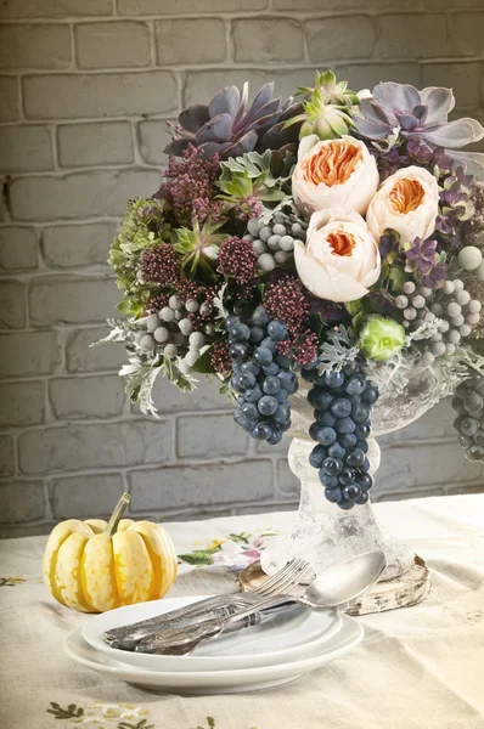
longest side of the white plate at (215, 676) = 21.4 cm.
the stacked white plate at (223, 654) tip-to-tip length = 22.1 cm.
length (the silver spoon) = 21.2 cm.
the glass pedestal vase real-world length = 22.5 cm.
